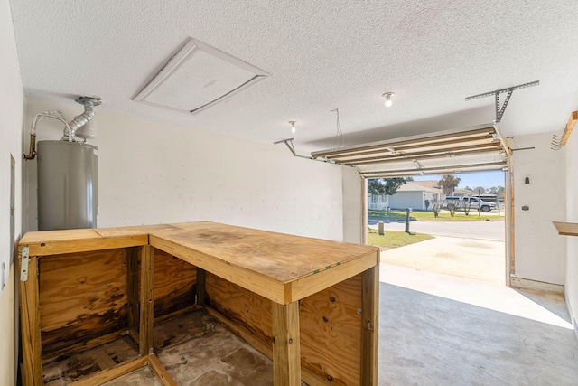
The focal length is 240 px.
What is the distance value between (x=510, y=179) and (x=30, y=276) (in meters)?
5.64

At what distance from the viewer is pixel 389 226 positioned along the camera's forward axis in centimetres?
1262

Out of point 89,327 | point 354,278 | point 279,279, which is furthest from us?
point 89,327

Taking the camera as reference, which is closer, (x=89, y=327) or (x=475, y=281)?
(x=89, y=327)

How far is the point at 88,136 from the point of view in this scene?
2.46 metres

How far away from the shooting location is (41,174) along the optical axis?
6.88 ft

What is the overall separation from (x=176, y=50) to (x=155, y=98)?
940 millimetres

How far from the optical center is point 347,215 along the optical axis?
612 centimetres

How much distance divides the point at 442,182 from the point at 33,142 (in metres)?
17.1

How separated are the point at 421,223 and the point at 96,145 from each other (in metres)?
14.4

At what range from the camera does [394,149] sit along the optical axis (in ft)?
11.6

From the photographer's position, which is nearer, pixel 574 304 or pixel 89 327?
pixel 89 327

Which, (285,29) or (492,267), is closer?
(285,29)

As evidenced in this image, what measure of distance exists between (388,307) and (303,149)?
3.32 meters

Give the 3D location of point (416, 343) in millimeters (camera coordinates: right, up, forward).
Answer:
(1218, -1438, 2271)

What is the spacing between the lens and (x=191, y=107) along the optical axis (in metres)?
2.64

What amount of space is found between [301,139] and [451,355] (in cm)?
340

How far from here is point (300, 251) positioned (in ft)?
3.86

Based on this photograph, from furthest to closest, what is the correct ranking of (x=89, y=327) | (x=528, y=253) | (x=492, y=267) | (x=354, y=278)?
(x=492, y=267) → (x=528, y=253) → (x=89, y=327) → (x=354, y=278)

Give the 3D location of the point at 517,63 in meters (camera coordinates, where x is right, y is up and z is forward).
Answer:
(1.66, 0.94, 1.73)

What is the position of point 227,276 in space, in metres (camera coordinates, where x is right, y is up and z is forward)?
(-0.26, -0.35, 1.00)

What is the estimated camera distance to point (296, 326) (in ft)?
2.70

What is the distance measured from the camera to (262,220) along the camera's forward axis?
437 cm
